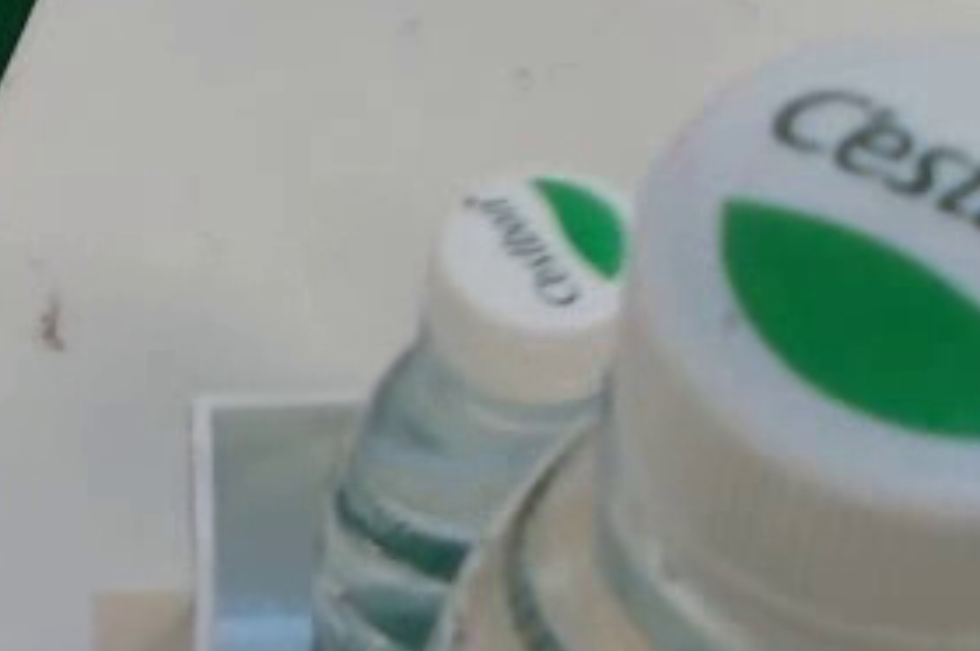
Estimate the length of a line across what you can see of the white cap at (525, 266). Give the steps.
Actual size ≈ 3.1 cm
Edges: (511, 399), (536, 176)
Size in pixels = √((536 − 511)² + (399 − 176)²) = 224 px
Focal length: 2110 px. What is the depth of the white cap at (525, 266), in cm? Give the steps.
Distance from the camera = focal length × actual size / size in pixels = 2110 × 3.1 / 224 = 29.2 cm
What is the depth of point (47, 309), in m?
0.533
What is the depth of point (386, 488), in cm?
32.1
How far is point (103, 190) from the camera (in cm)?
56.0
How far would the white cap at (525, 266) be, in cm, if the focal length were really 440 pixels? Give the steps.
Distance from the camera = focal length × actual size / size in pixels = 440 × 3.1 / 224 = 6.1 cm
